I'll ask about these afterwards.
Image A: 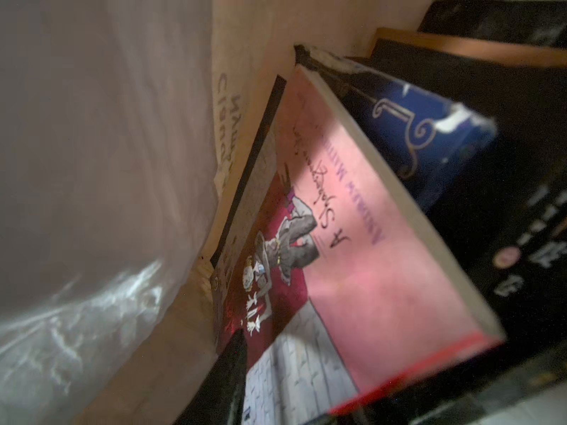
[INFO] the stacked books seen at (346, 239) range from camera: 7 cm.
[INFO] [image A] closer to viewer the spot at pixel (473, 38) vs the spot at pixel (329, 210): The spot at pixel (329, 210).
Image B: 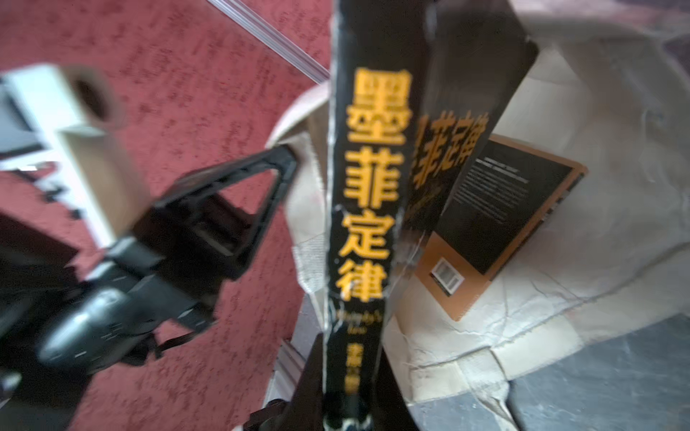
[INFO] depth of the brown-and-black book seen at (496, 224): 29 cm.
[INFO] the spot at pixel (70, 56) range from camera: 47 cm.
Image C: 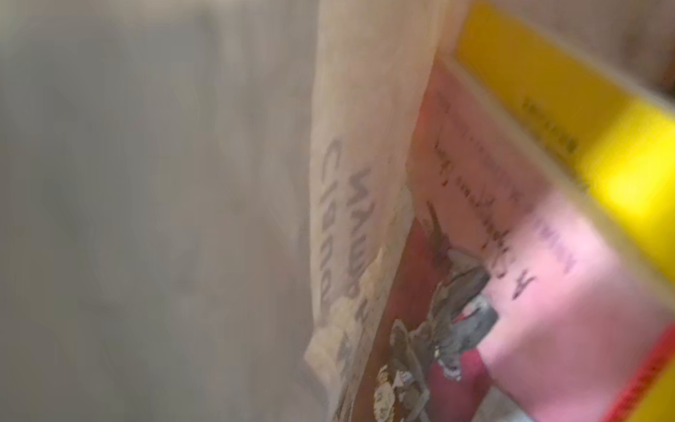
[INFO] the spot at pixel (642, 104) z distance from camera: 8 cm.
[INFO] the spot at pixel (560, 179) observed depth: 9 cm.
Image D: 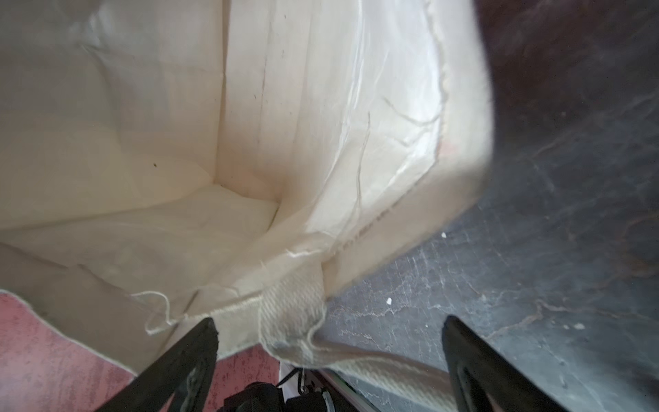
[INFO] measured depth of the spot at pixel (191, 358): 8 cm.
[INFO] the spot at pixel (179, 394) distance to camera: 8 cm.
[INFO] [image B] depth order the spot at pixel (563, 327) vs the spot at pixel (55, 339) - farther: The spot at pixel (563, 327).
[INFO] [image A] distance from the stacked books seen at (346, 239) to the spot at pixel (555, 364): 7 cm.
